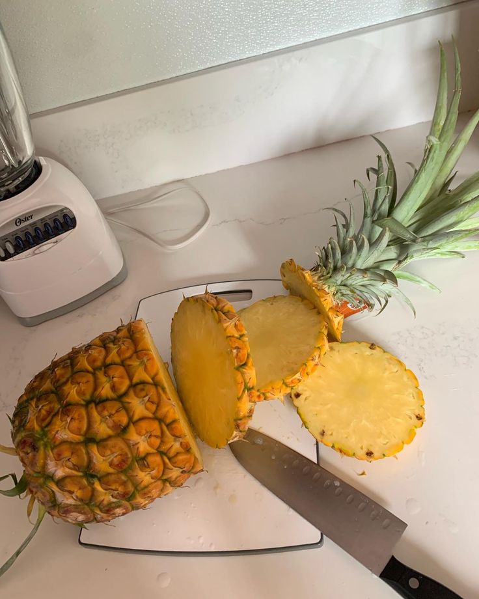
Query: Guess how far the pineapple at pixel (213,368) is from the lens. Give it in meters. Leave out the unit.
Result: 0.59
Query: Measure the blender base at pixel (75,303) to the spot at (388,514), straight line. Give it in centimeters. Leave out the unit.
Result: 39
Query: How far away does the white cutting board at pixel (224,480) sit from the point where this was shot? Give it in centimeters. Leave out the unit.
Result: 65
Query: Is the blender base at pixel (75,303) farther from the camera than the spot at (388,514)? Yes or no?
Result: yes
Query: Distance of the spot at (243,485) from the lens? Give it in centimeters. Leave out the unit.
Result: 65
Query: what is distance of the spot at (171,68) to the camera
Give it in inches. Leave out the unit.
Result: 31
